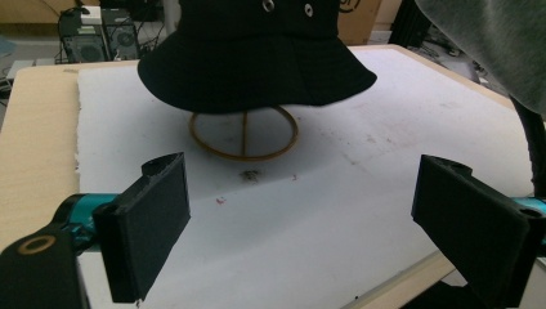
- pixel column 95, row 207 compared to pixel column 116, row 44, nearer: pixel column 95, row 207
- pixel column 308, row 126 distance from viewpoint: 43.5 cm
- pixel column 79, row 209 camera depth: 7.0 cm
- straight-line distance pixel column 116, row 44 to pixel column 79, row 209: 178.8 cm
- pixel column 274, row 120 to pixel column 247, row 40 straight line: 20.5 cm
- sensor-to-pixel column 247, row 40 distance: 23.6 cm
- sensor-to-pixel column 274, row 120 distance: 43.5 cm
